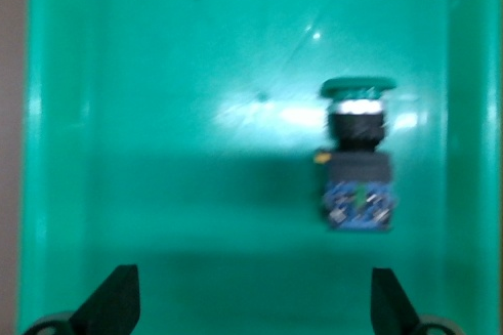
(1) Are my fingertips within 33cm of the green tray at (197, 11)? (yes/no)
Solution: Yes.
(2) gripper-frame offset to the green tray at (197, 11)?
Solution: Left: 4.0cm / up: 12.3cm / forward: 8.5cm.
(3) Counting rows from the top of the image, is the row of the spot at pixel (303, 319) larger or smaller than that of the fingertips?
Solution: Larger.
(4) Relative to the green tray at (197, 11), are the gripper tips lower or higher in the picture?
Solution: Lower.
